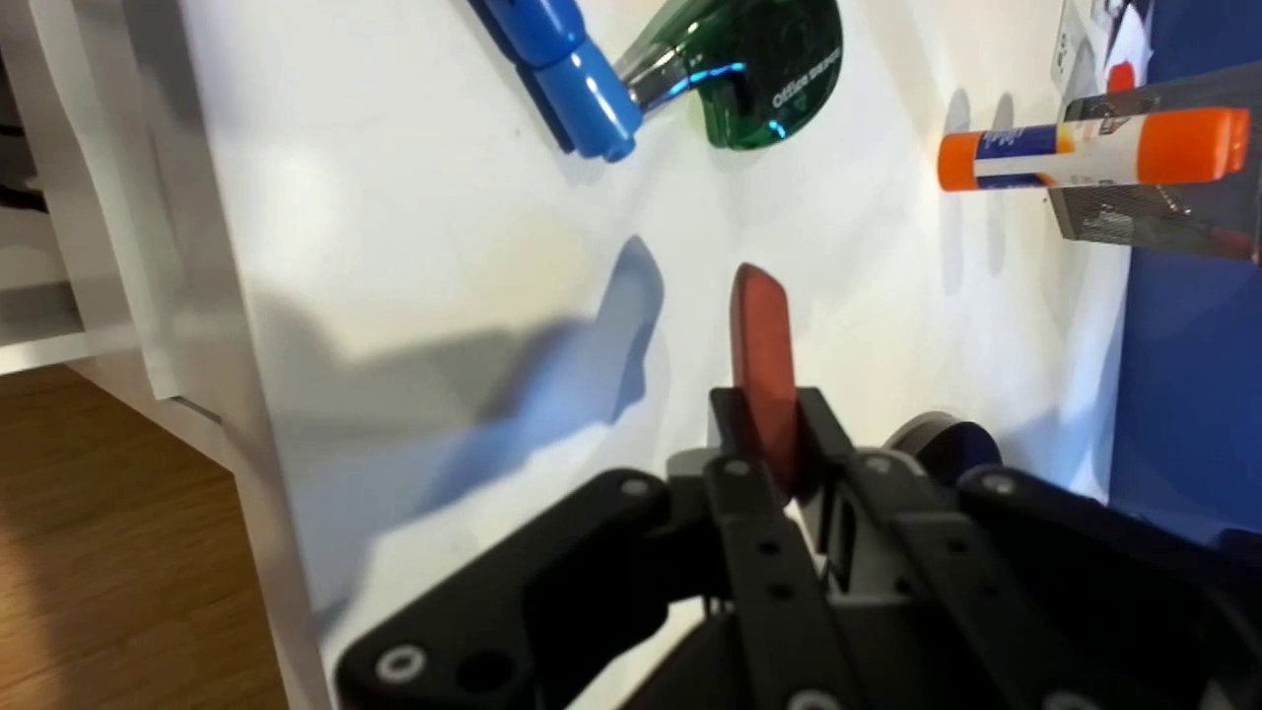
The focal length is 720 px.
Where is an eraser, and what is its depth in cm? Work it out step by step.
Location: (761, 345)
Opposite edges: (734, 383), (793, 377)
Apparent size = sqrt((793 - 734)**2 + (383 - 377)**2) = 59 px
Real size ~ 1.3 cm
Distance from the camera = focal length * real size / apparent size = 720 * 1.3 / 59 = 15.9 cm
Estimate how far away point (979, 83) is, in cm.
36.3
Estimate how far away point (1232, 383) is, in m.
0.628
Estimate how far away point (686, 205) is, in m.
0.216
